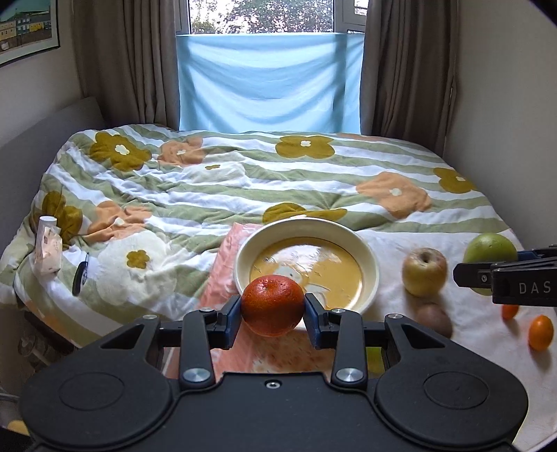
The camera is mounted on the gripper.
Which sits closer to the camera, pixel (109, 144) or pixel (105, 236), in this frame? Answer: pixel (105, 236)
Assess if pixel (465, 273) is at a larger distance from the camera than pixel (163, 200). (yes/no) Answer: no
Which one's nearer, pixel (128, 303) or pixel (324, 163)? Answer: pixel (128, 303)
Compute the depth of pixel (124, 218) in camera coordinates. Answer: approximately 817 mm
